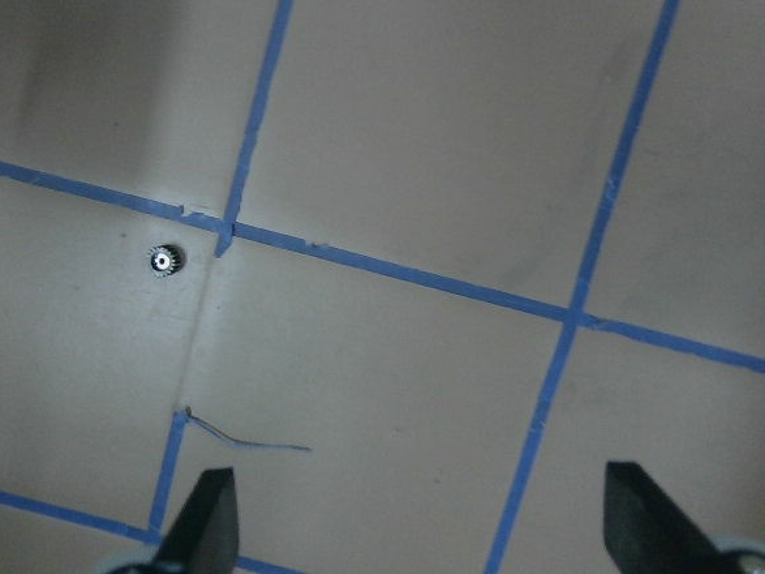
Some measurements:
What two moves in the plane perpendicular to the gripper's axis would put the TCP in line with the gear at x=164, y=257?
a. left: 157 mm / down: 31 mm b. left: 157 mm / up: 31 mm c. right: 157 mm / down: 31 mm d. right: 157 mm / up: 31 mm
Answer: b. left: 157 mm / up: 31 mm
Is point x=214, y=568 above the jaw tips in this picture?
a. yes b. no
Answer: b. no
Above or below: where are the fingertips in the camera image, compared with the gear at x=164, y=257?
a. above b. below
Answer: b. below
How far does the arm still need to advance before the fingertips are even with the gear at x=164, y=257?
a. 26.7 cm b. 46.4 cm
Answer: a. 26.7 cm
